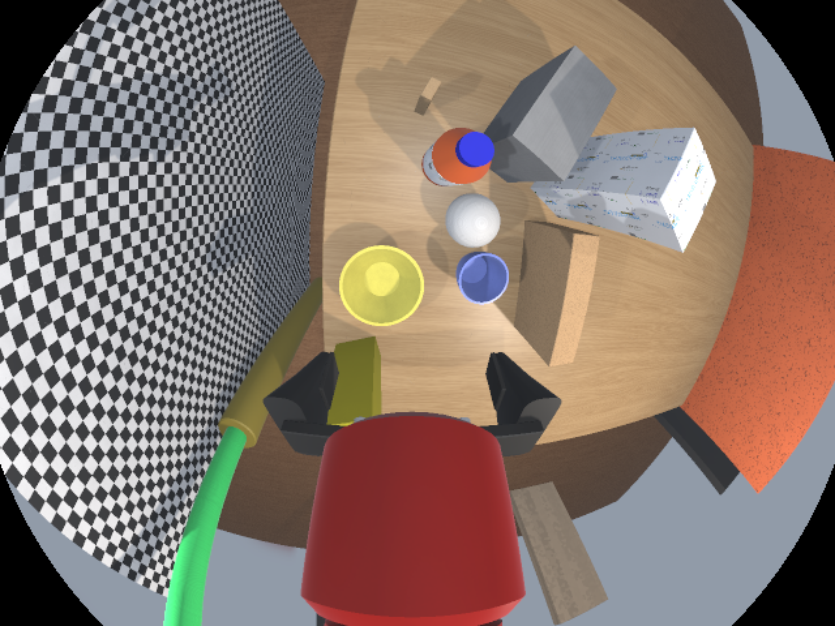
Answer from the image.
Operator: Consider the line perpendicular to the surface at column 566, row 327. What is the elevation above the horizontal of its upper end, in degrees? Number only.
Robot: 89
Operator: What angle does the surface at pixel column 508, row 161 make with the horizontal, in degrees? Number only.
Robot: 90
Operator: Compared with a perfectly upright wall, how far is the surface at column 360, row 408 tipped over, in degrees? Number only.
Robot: 0
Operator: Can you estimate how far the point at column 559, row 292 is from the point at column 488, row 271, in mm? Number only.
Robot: 109
